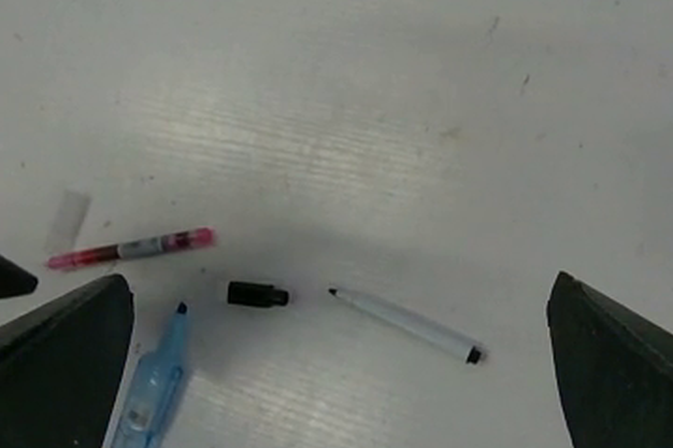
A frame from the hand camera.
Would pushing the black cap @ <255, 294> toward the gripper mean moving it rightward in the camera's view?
Yes

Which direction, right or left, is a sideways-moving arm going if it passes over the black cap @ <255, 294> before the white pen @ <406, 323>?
Right

